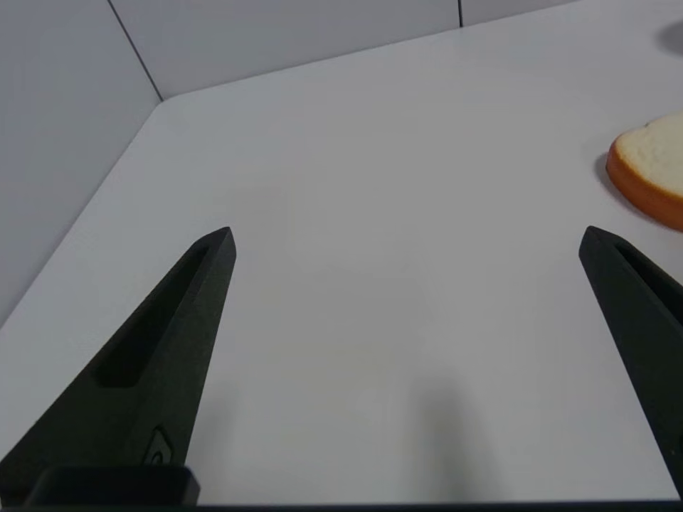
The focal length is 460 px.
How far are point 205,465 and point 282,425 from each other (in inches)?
1.52

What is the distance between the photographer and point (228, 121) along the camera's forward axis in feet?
1.74

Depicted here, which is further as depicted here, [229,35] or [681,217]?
[229,35]

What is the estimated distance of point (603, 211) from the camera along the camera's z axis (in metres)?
0.26

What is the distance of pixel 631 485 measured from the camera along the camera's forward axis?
162 mm

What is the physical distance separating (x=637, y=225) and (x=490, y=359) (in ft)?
0.40

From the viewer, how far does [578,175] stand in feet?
0.96

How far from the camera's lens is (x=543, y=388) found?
0.647 ft

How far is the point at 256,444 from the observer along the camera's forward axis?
216 mm

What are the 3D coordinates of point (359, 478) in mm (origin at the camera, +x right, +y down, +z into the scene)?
(8, 93, 191)

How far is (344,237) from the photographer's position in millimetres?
311

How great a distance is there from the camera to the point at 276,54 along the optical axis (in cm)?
61.1

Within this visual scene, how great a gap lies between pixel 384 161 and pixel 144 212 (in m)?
0.22

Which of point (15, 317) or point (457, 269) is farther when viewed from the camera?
point (15, 317)

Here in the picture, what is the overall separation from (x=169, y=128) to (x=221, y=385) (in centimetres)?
41.0

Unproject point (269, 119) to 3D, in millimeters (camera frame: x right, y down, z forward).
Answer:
(-77, -148, 501)

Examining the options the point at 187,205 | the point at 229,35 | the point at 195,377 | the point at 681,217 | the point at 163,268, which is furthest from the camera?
the point at 229,35

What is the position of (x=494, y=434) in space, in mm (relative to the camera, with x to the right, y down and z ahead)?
(64, 75, 189)

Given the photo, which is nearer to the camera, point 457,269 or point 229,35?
point 457,269

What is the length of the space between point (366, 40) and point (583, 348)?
1.699 ft

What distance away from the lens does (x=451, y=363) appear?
21.9 centimetres

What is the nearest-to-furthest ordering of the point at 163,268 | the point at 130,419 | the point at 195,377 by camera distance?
the point at 130,419 → the point at 195,377 → the point at 163,268

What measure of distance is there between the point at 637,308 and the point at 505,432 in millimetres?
117
